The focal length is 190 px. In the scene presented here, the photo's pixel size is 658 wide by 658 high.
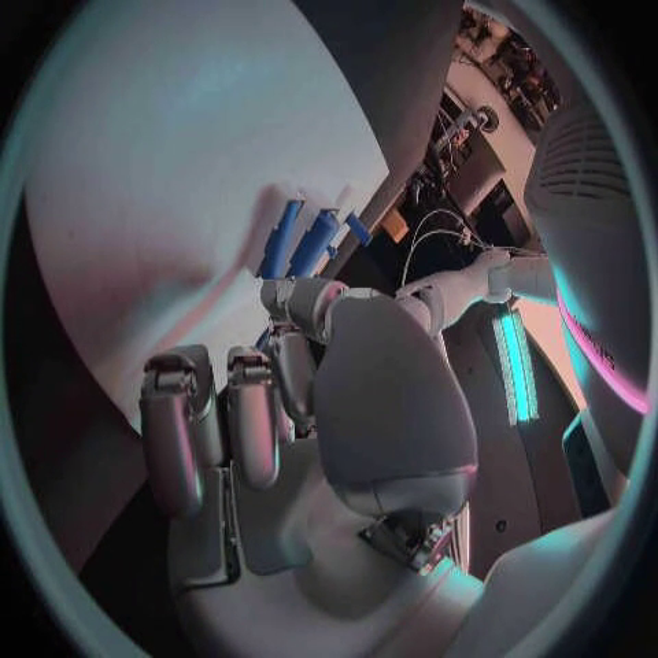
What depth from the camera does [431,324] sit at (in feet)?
1.176

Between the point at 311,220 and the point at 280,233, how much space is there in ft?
0.104

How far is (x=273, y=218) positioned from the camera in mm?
103

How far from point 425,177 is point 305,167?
30.19 inches

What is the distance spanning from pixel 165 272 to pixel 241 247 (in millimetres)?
52

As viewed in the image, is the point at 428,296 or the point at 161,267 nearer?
the point at 161,267

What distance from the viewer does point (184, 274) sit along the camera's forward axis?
0.255ft

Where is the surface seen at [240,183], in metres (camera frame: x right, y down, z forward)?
(-0.039, -0.055, 0.072)

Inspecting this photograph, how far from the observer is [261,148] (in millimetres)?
66

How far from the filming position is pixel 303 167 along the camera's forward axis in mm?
101

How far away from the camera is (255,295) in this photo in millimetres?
181

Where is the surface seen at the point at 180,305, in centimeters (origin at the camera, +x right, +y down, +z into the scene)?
(-8.3, -1.1, 8.8)

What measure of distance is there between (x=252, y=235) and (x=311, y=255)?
5.0 cm

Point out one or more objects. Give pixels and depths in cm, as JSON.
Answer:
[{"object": "wide blue block", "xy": [313, 246], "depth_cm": 13.8}]

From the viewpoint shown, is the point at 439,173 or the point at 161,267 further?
the point at 439,173

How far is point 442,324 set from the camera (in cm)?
36.1

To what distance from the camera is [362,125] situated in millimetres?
110

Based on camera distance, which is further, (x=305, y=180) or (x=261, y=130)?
(x=305, y=180)
